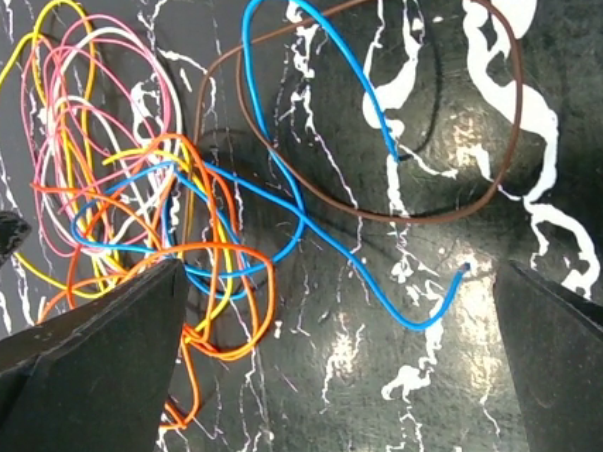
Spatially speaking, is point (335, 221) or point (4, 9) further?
point (4, 9)

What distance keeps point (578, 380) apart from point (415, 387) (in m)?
0.11

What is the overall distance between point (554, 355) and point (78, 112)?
26.7cm

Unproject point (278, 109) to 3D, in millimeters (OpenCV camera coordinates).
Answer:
(-9, -45, 213)

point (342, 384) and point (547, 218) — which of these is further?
point (342, 384)

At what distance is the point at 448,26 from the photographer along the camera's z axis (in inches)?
6.49

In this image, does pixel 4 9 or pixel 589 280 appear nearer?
pixel 589 280

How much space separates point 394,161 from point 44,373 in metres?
0.13

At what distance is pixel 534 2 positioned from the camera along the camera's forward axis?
0.15m

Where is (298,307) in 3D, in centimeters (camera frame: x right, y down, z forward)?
(-0.1, 3.3, 22.9)

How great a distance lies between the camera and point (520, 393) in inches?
4.98

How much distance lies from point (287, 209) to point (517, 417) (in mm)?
112

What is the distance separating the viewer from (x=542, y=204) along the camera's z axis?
0.16m

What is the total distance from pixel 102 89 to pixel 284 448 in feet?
0.63

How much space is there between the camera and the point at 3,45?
1.083 feet

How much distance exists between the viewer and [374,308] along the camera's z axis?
206 millimetres

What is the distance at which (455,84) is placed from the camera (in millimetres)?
168

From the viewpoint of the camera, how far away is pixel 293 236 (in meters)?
0.22

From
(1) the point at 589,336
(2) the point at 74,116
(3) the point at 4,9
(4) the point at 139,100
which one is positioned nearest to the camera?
(1) the point at 589,336

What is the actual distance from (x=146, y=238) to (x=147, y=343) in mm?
167

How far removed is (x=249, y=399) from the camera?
26.1 cm

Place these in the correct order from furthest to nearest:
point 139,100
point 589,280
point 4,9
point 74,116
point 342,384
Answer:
point 4,9 > point 74,116 > point 139,100 > point 342,384 > point 589,280

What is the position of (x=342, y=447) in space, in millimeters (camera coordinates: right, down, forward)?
(17, 91, 232)
